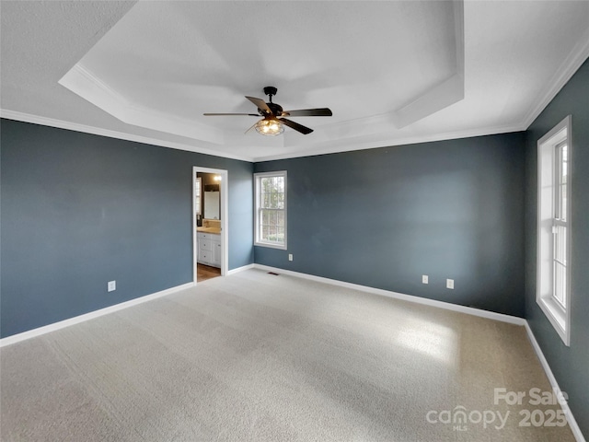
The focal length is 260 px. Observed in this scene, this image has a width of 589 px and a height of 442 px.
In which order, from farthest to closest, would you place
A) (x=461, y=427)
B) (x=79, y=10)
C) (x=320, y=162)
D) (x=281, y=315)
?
(x=320, y=162) → (x=281, y=315) → (x=461, y=427) → (x=79, y=10)

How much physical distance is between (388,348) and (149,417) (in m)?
2.15

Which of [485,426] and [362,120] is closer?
[485,426]

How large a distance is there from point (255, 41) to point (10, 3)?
1274mm

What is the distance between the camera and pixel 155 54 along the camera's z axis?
1.98 m

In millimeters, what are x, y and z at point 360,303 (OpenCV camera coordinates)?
(980, 1226, 3805)

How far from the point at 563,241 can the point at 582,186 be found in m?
0.97

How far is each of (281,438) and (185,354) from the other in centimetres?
133

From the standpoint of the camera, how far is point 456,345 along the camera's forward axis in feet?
8.73

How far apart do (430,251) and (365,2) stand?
322cm

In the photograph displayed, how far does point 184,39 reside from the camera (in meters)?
1.79

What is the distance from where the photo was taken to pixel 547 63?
1726 millimetres

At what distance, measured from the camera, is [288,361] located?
2.40 metres

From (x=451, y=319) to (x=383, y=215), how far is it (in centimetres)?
169

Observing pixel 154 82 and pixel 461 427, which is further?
pixel 154 82

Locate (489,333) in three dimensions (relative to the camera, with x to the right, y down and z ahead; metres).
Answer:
(2.21, 1.28, 2.91)

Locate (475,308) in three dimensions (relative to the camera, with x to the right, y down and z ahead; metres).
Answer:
(2.42, 1.16, 3.41)

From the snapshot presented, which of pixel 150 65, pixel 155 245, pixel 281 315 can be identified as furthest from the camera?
pixel 155 245

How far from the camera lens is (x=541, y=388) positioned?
203cm

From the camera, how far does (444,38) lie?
5.82ft

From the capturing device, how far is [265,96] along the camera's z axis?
273cm

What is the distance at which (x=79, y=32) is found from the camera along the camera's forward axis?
1.47 meters

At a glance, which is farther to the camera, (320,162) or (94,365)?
(320,162)
